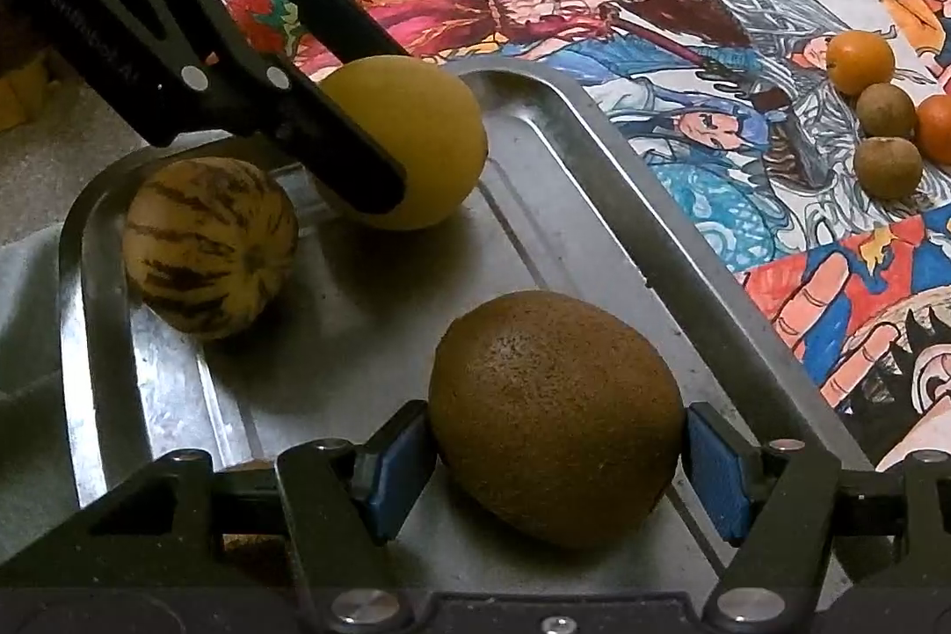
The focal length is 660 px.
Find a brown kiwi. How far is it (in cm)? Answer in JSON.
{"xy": [554, 407], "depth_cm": 12.7}
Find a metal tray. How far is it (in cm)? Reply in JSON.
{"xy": [569, 213], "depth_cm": 23.2}
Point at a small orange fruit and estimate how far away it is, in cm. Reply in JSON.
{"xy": [857, 58], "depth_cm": 27.8}
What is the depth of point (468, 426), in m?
0.13
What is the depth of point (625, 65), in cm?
27.8
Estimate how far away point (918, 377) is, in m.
0.21
